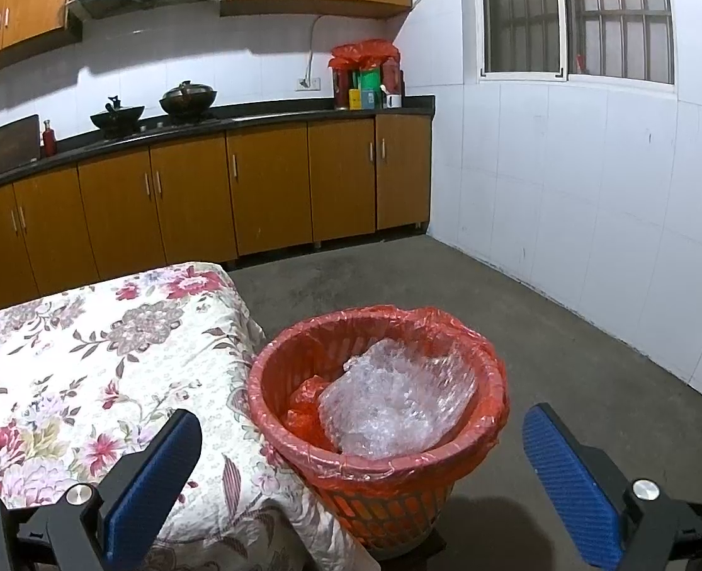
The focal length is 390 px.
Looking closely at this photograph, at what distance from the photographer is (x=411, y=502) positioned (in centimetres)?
35.0

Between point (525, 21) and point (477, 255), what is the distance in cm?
132.1

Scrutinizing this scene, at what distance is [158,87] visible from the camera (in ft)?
6.222

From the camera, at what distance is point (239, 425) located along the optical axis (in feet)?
1.125

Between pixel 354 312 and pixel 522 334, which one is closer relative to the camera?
pixel 354 312

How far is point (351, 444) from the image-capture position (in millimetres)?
319

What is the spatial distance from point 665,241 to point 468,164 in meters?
1.126

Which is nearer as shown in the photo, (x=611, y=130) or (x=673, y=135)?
(x=673, y=135)

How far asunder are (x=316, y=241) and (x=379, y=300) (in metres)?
0.634

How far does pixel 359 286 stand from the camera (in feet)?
5.875

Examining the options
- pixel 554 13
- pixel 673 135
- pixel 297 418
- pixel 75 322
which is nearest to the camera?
pixel 297 418

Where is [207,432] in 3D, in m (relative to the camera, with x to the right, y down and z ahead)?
(-0.138, 0.139, 0.334)

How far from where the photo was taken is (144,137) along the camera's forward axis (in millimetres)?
1540

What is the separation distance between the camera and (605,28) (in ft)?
3.690

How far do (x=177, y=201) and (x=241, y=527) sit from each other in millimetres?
1750

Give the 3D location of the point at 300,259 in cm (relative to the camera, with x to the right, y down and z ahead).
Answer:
(-27.8, -14.3, 210.6)

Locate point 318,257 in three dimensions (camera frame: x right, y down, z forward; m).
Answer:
(-0.179, -0.153, 2.120)

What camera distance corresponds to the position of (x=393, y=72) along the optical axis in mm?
2186

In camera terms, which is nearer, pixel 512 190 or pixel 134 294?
pixel 134 294

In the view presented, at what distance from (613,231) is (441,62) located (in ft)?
4.395

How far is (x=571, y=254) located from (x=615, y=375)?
0.563 m

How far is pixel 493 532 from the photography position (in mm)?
653

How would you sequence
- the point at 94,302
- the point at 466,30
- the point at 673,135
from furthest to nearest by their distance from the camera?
the point at 466,30 > the point at 673,135 > the point at 94,302
